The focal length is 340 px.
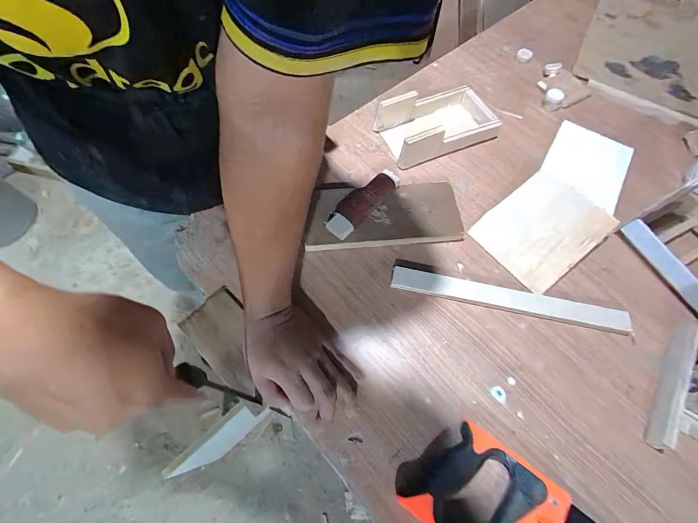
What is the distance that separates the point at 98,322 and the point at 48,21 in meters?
0.160

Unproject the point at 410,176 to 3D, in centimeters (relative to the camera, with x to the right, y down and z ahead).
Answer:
(10.0, -13.8, 54.2)

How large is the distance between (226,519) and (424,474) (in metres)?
0.885

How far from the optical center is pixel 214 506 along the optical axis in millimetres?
970

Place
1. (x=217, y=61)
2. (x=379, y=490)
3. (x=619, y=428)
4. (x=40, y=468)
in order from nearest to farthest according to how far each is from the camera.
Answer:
(x=217, y=61)
(x=379, y=490)
(x=619, y=428)
(x=40, y=468)

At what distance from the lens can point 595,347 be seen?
0.446 meters

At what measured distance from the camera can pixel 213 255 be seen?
479mm

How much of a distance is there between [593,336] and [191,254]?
563 millimetres

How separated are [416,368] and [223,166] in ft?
1.047

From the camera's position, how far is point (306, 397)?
1.224ft

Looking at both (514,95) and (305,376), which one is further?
(514,95)

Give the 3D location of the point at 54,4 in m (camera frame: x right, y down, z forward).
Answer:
(-0.144, -0.126, 0.165)

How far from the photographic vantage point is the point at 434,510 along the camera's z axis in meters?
0.350

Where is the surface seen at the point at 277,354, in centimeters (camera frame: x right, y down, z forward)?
(-8.0, 10.3, 37.5)

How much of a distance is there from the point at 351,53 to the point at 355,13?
23mm

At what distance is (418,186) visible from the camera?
52.8cm

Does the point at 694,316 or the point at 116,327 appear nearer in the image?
the point at 116,327

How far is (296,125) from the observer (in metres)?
0.241

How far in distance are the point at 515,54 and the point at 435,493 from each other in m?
0.762

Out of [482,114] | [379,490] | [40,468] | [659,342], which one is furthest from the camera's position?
[40,468]

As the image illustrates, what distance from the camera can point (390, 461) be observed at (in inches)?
14.94

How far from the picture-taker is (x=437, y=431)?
39.4 centimetres
